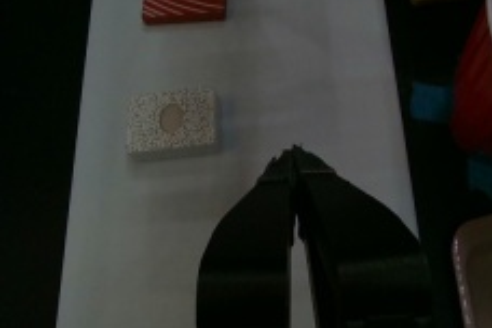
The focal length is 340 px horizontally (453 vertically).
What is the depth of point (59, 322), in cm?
23.9
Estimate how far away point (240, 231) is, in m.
0.084
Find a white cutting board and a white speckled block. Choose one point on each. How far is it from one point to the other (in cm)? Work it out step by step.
White cutting board: at (303, 55), depth ≈ 28.8 cm
White speckled block: at (175, 124), depth ≈ 25.5 cm
Gap across the image ≈ 10.8 cm
Depth gap = 28.8 − 25.5 = 3.3 cm
Total distance = √(gap across the image² + depth gap²) = √(10.8² + 3.3²) = 11.3 cm
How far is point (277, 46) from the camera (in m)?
0.291
